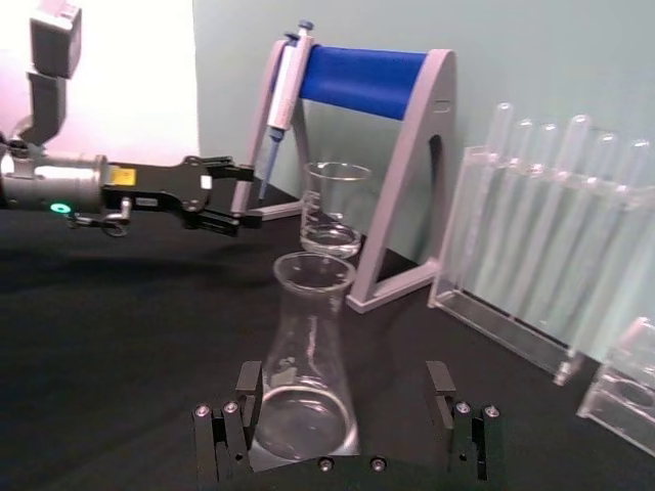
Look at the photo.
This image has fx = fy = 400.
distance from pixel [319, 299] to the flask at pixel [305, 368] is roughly 4.9 cm
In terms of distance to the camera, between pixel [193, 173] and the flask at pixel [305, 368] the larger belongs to pixel [193, 173].
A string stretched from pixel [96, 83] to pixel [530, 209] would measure 93.5 cm.
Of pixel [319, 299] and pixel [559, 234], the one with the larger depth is pixel [559, 234].
